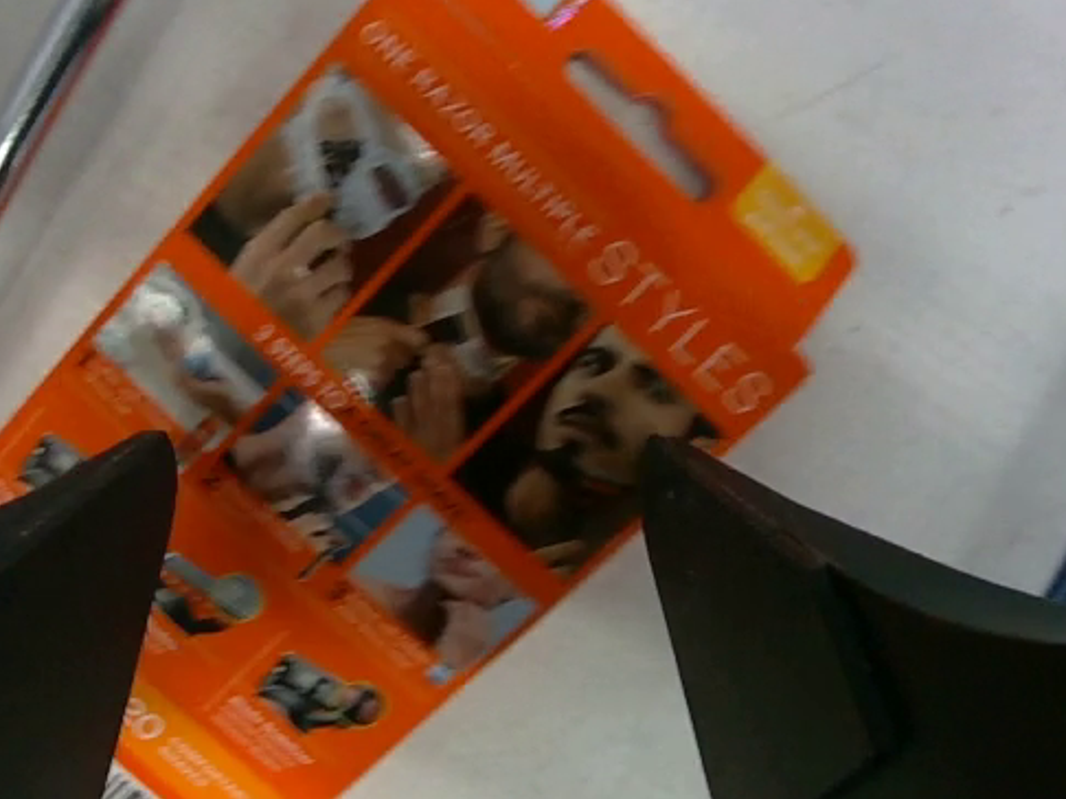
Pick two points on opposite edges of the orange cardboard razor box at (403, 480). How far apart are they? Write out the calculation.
Real span ~ 10.6 cm
Endpoints: (164, 238), (537, 616)
Span in the image = sqrt((537 - 164)**2 + (616 - 238)**2) = 531 px
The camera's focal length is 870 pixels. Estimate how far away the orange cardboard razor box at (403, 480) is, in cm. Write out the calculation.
Depth = focal length * real span / span in the image = 870 * 10.6 / 531 = 17.4 cm
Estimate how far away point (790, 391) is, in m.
0.165
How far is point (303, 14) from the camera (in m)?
0.168
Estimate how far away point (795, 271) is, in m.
0.167
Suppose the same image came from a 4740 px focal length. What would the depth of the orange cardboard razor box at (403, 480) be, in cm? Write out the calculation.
Depth = focal length * real span / span in the image = 4740 * 10.6 / 531 = 94.6 cm
